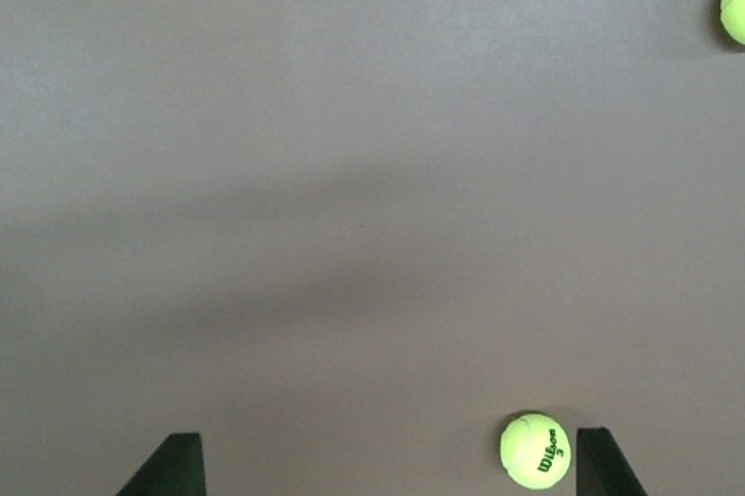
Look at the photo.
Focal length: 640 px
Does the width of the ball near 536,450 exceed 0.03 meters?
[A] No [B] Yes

B

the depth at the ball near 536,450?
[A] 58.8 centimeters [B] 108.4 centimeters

A

